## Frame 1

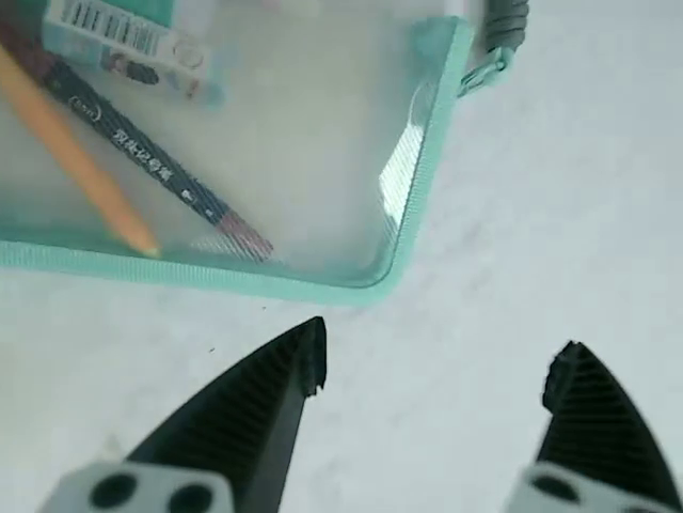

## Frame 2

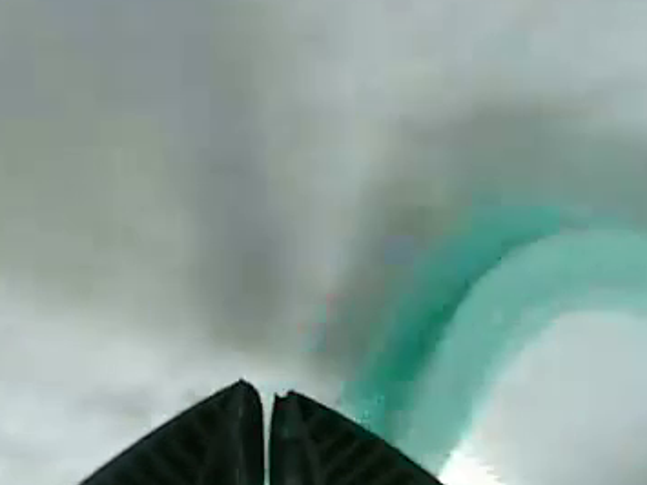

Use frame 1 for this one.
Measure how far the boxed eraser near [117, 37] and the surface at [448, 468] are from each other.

26.7 cm

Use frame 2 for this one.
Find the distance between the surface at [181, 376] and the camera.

14.7 cm

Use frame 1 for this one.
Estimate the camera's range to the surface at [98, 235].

18.9 cm

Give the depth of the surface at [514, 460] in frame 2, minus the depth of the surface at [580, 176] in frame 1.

-10.1 cm

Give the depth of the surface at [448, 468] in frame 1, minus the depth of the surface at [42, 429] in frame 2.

13.4 cm

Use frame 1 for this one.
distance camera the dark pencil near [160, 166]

19.0 cm

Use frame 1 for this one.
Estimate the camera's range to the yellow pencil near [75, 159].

17.7 cm

